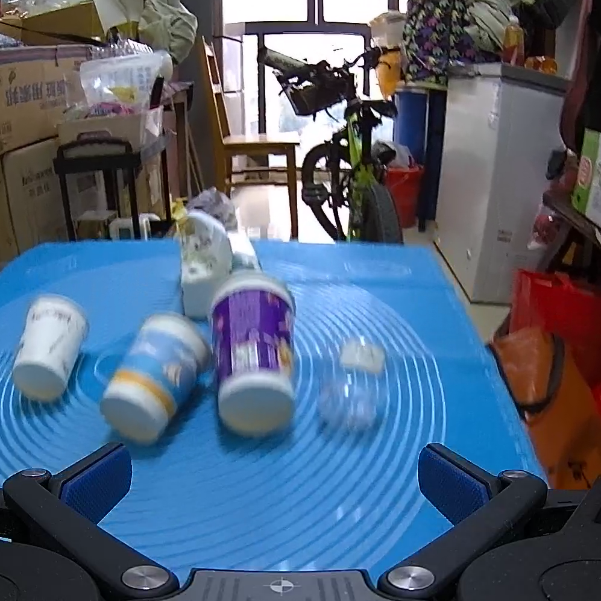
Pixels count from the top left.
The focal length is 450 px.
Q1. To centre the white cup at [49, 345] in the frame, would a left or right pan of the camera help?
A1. left

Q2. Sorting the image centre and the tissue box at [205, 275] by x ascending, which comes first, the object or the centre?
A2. the object

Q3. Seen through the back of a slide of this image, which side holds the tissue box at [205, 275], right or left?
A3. right

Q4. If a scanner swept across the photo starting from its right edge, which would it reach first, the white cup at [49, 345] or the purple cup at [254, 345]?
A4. the purple cup

